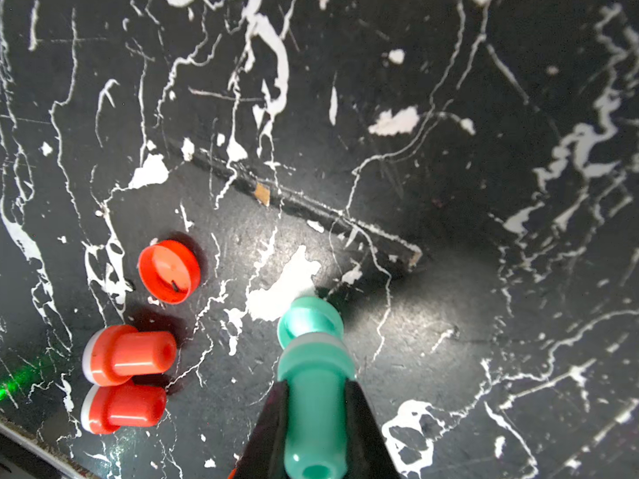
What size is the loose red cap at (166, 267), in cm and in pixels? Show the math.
Actual size ≈ 2.7 cm
Opposite edges: (150, 246), (189, 295)
Size in the image = √((189 − 150)² + (295 − 246)²) = 63 px
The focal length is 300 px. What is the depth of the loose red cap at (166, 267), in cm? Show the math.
Distance from the camera = focal length × actual size ÷ size in the image = 300 × 2.7 ÷ 63 = 12.9 cm
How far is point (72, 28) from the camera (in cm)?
11.0
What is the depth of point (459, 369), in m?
0.114
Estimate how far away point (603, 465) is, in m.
0.111
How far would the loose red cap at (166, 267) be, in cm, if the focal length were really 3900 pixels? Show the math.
Distance from the camera = focal length × actual size ÷ size in the image = 3900 × 2.7 ÷ 63 = 167.1 cm
